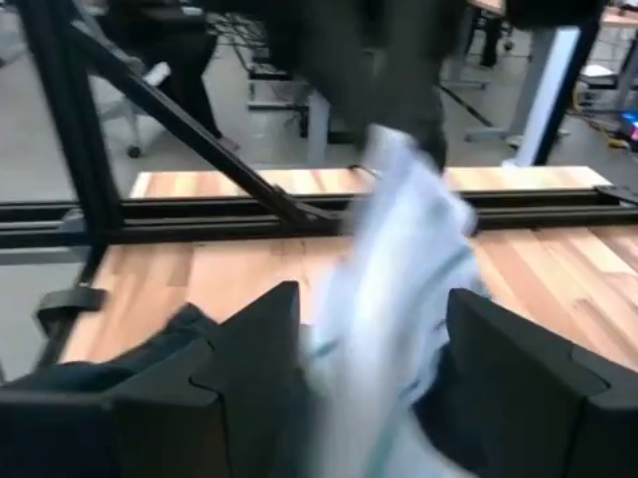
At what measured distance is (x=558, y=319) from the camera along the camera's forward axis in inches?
17.25

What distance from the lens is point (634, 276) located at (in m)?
0.499

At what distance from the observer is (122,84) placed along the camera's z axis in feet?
1.407

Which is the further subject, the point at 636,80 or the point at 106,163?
the point at 636,80

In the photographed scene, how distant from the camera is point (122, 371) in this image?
0.896 feet

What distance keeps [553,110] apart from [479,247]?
1.999m

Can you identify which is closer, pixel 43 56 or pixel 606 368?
pixel 606 368

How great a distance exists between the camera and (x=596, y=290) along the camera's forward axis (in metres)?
0.478

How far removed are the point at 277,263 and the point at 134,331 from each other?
0.164 metres

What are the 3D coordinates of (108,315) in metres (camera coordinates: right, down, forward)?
(-0.203, 0.074, 0.420)

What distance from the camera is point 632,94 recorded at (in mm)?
3105

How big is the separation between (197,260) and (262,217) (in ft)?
0.330

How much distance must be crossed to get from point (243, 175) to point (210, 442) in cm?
45.9

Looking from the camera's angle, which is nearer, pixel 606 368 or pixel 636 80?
pixel 606 368

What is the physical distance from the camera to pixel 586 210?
0.596m

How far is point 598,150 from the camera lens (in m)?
2.713

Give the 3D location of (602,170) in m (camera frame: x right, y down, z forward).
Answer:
(1.676, -0.404, 2.479)

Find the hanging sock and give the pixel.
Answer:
(399, 252)
